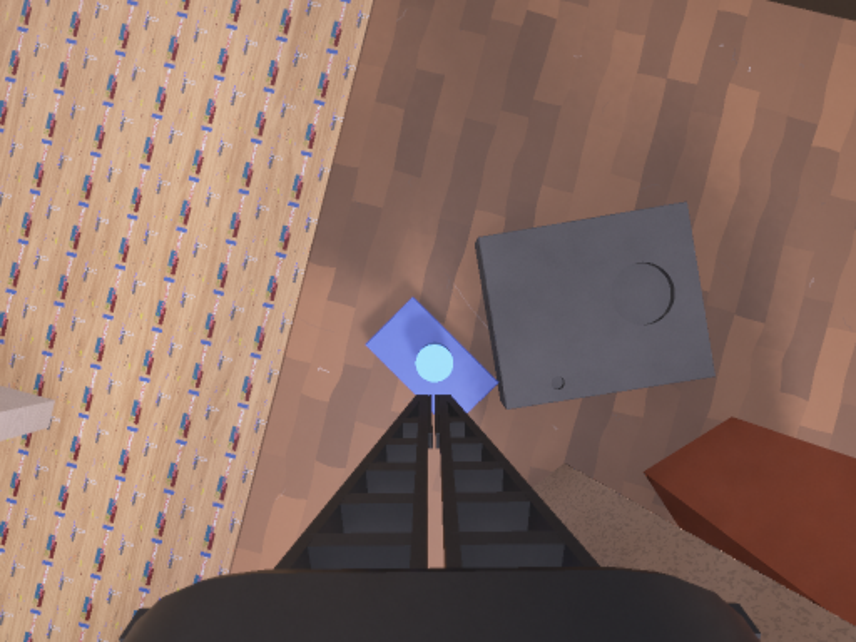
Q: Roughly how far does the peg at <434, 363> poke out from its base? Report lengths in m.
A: 0.018m
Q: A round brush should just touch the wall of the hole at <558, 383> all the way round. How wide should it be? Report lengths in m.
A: 0.007m
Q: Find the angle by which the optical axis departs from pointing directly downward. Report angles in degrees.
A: 2 deg
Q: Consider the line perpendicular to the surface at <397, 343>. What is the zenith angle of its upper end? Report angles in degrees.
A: 0 deg
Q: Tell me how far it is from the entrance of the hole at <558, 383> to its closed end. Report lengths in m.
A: 0.003m
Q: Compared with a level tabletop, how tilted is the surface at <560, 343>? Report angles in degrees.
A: 0 deg
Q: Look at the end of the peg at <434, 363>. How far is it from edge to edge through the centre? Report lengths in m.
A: 0.018m
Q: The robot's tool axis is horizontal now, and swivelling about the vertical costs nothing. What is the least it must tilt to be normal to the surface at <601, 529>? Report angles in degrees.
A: 0 deg
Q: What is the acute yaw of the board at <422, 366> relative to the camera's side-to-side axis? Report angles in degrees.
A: 45 deg
